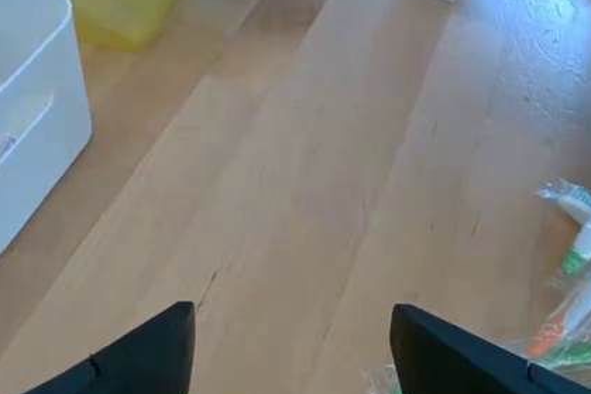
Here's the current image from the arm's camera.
Input: how far should the hand go to the side and up or down to be in front of the yellow bin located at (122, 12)
Output: Left by 97 millimeters, up by 97 millimeters.
Input: With 600 millimeters more along my pointing direction, would I still be short of the yellow bin? True or false?
Output: False.
